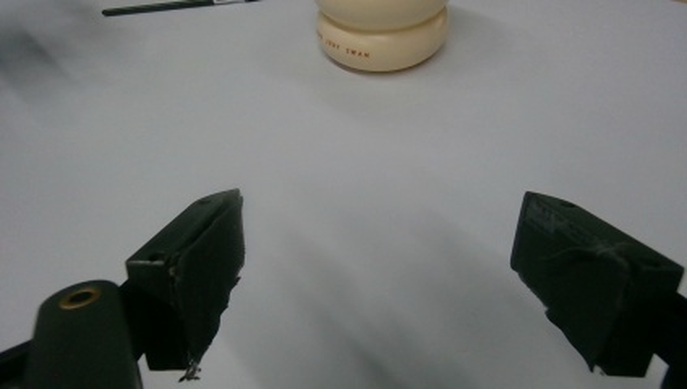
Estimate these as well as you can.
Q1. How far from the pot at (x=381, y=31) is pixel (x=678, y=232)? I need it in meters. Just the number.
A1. 0.198

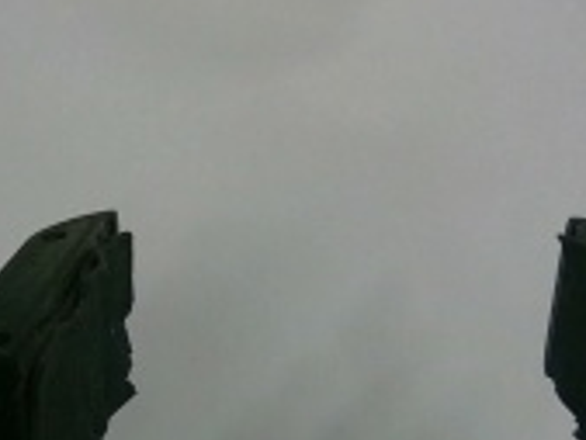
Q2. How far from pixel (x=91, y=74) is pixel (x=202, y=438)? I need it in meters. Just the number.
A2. 0.124

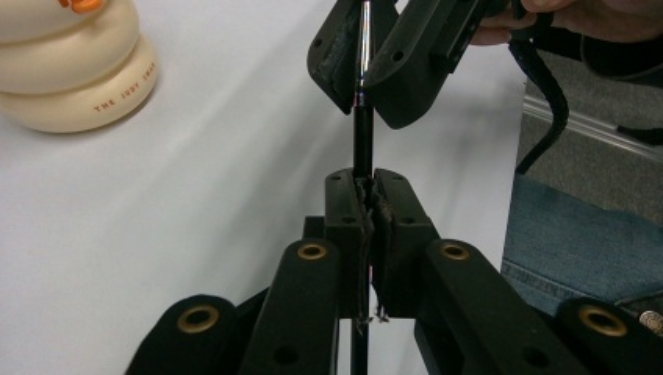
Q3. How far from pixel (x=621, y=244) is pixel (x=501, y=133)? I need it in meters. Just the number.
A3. 0.150

